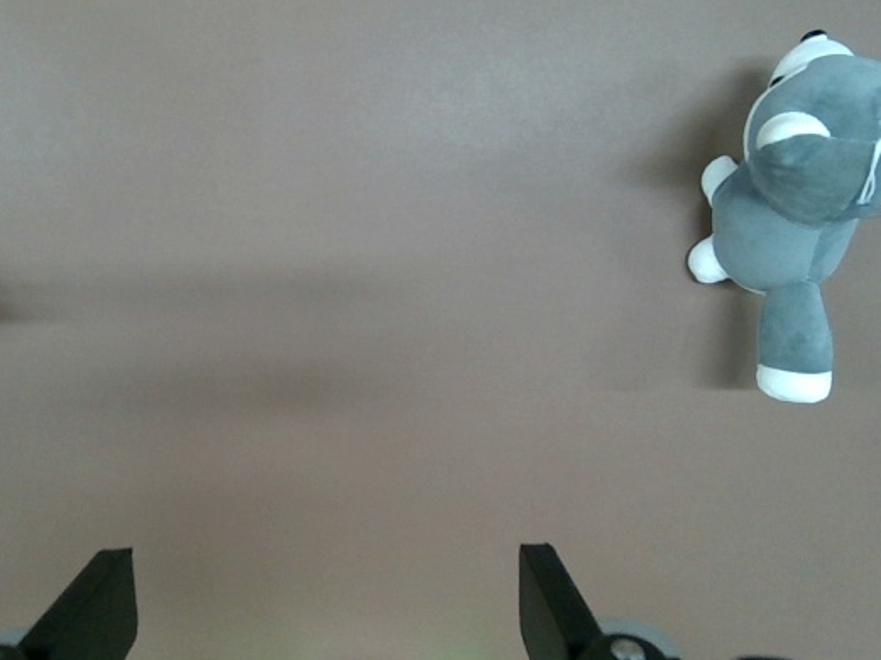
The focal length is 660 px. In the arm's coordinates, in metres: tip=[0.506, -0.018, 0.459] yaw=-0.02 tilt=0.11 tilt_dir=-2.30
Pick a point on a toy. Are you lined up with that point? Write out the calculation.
Toy: at (824, 165)
Where the gripper would land: (389, 285)
Offset right in the image ≈ 0.295 m
Offset up in the image ≈ 0.105 m
Image right, in the arm's axes = (cos(yaw), sin(yaw)) = (cos(-0.02), sin(-0.02)) = (1.000, -0.020)
Image up, in the arm's axes = (-sin(yaw), cos(yaw)) = (0.020, 1.000)
Move = offset right · image right + offset up · image up = 0.295 · (1.000, -0.020) + 0.105 · (0.020, 1.000) = (0.297, 0.099) m
Target = tip + move = (0.506, -0.018) + (0.297, 0.099) = (0.803, 0.081) m
Length of the move = √(0.297² + 0.099²) = 0.313 m
Lined up (within 0.02 m)? 0.313 ≥ 0.02, so no
